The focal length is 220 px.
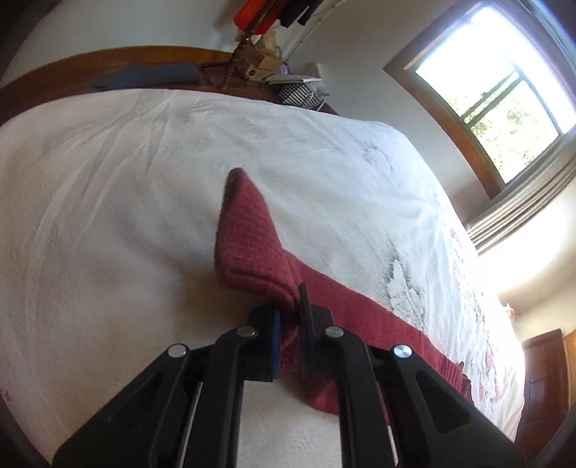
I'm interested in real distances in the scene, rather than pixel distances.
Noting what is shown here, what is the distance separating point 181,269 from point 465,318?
2.646 ft

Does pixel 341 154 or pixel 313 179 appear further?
pixel 341 154

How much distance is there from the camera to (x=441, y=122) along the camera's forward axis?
1.275 meters

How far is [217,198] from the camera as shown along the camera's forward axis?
8.43 inches

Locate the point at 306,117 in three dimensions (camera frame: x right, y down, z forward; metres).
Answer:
(0.041, -0.288, 0.476)

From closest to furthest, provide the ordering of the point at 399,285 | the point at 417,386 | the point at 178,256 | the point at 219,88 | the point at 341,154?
1. the point at 417,386
2. the point at 178,256
3. the point at 399,285
4. the point at 341,154
5. the point at 219,88

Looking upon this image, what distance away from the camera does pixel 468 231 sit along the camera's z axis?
1271 mm

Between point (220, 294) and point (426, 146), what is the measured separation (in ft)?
6.126

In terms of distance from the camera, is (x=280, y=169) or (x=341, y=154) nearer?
(x=280, y=169)

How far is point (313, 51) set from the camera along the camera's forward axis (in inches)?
61.62

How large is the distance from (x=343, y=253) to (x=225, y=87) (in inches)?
67.96

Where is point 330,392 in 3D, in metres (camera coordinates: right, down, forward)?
(0.037, 0.139, 0.161)

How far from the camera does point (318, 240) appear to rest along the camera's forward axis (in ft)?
0.896

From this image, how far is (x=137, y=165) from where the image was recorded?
0.174 metres

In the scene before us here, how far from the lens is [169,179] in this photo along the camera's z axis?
190 mm

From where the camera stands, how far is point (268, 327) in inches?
3.21

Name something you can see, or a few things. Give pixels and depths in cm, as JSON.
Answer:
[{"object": "bed", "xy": [108, 223], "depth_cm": 13.5}]

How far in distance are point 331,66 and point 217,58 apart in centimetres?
106.4
